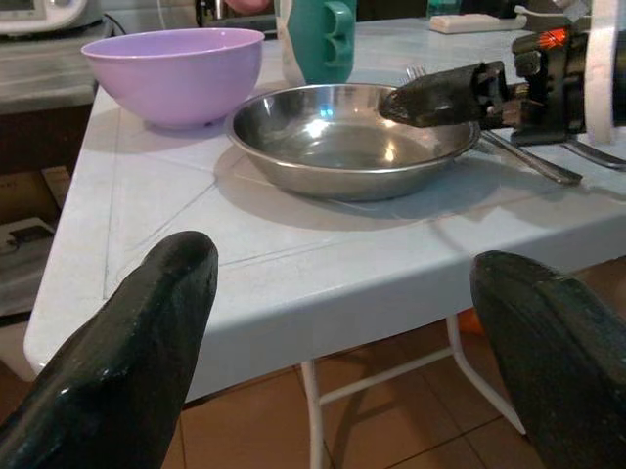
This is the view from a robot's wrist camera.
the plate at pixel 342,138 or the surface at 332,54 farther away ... The surface at 332,54
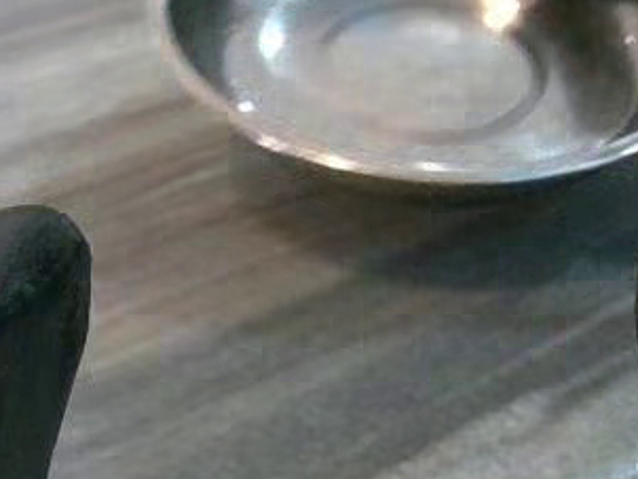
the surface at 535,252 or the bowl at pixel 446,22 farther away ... The bowl at pixel 446,22
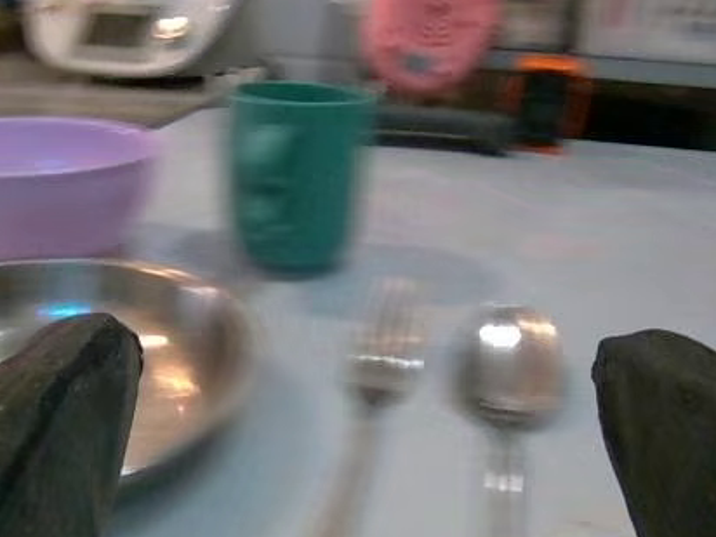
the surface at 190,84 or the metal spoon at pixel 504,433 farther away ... The surface at 190,84
